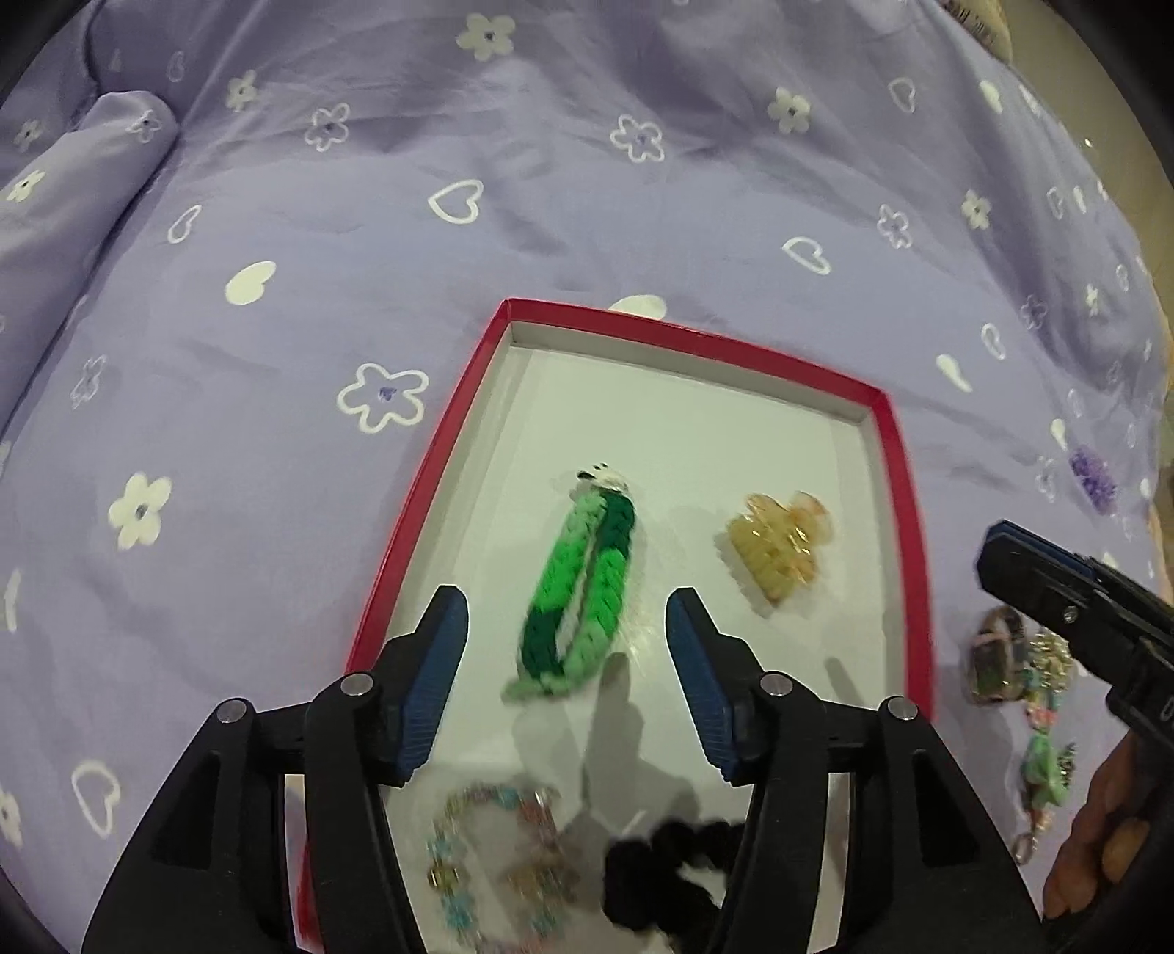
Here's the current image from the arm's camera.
Prompt: Verify: width of the green hair clip @ [596, 531] > 1.3 cm?
A: Yes
B: No
Response: A

Prompt: For this image, determine the depth of the green hair clip @ [596, 531].
A: 16.9 cm
B: 9.3 cm
C: 30.9 cm
Response: A

